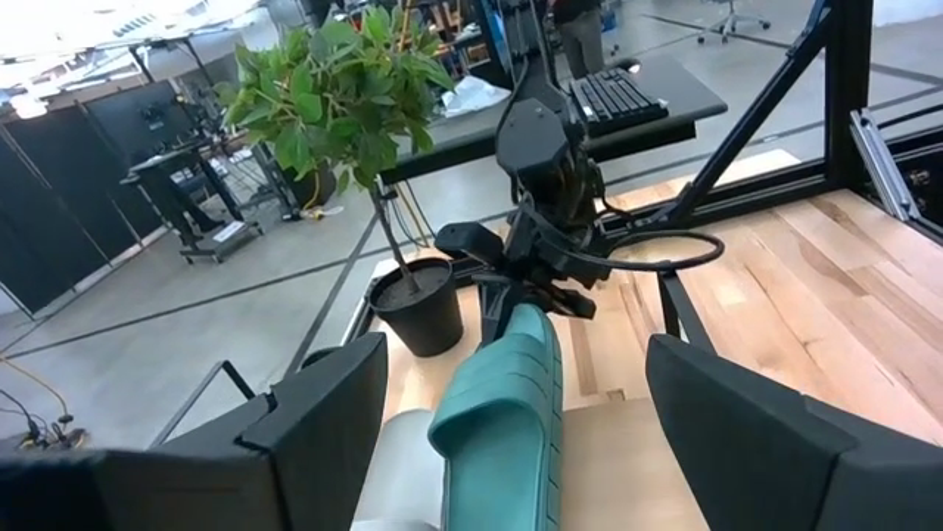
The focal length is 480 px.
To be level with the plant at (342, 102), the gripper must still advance 404mm.
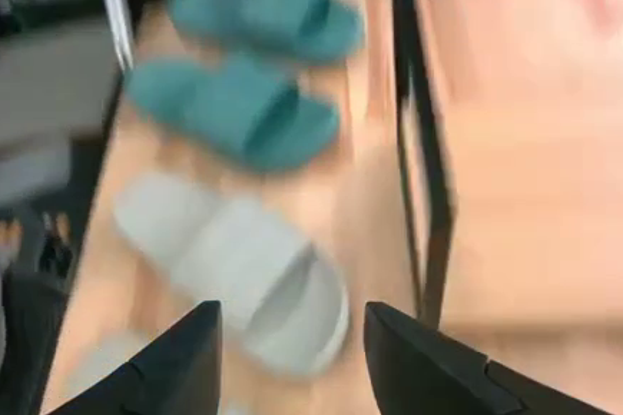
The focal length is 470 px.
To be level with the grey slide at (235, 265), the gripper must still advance 223mm.
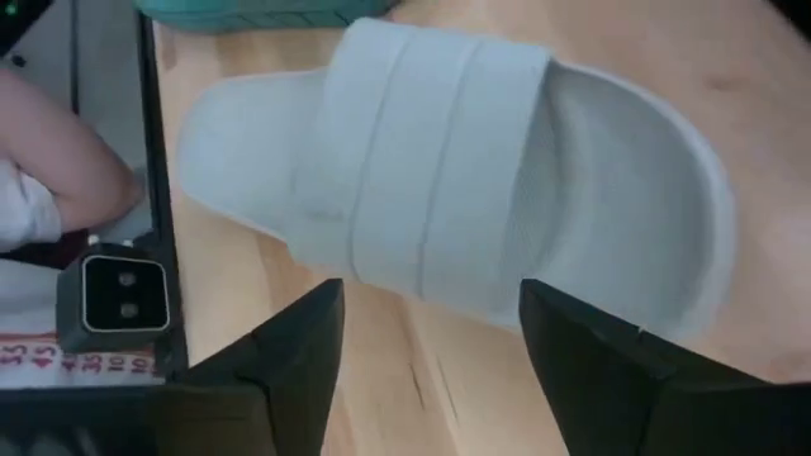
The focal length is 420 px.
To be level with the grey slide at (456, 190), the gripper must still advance 27mm.
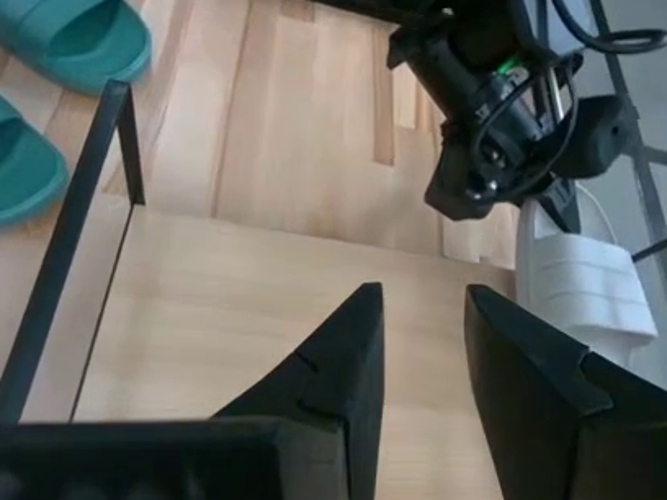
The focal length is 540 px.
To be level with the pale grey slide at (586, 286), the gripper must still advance 255mm.
